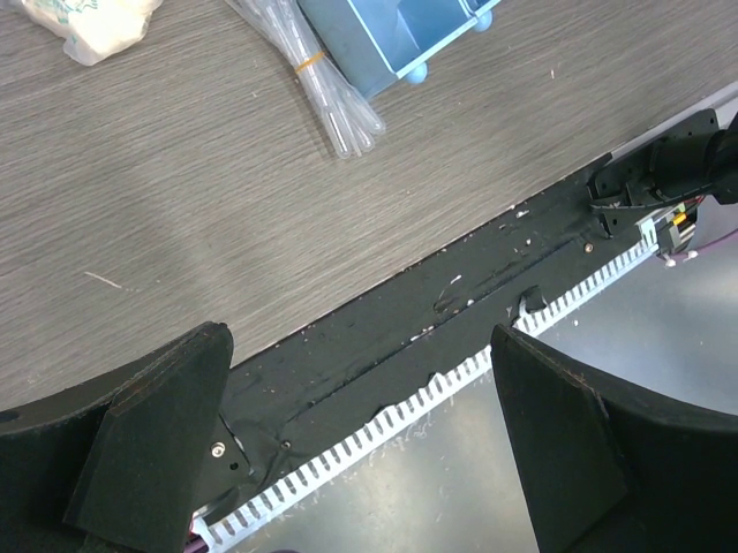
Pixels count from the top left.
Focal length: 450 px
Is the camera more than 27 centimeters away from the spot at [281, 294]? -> yes
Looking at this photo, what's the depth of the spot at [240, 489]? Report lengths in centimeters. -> ~35.4 centimeters
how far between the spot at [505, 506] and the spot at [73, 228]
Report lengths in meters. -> ~0.457 meters
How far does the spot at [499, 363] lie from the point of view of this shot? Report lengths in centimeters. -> ~14.1 centimeters
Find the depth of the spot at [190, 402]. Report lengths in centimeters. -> ~11.5 centimeters
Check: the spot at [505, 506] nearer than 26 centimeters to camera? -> no
